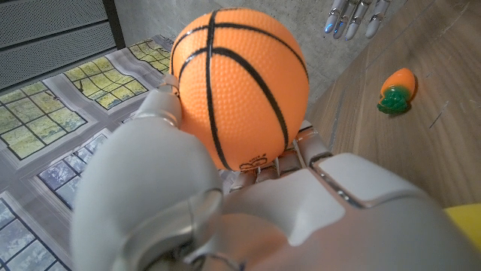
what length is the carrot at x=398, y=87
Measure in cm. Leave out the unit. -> 8.0
